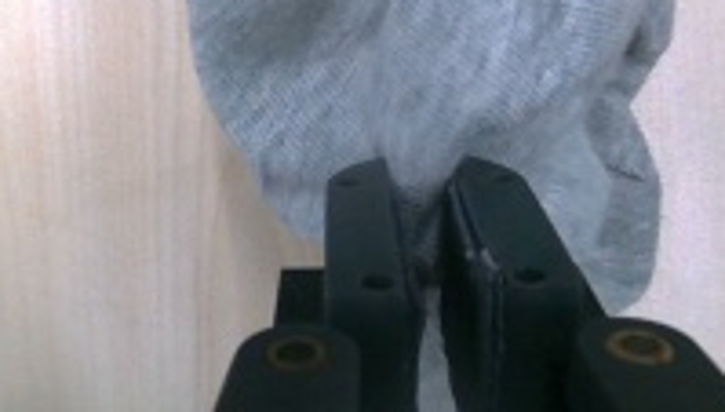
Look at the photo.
The range from the camera to the spot at <559, 154> is 12.9 cm.
The spot at <293, 5> appears at a camera distance of 11.6 cm.
The image puts the spot at <81, 202> at a depth of 18.6 cm.
Between the spot at <344, 9> and the spot at <690, 1>, the more distant from the lens is the spot at <690, 1>.
The distance of the spot at <690, 1> from the spot at <449, 118> is about 8.9 cm.
In this image, the depth of the spot at <449, 118> is roughly 10.9 cm.
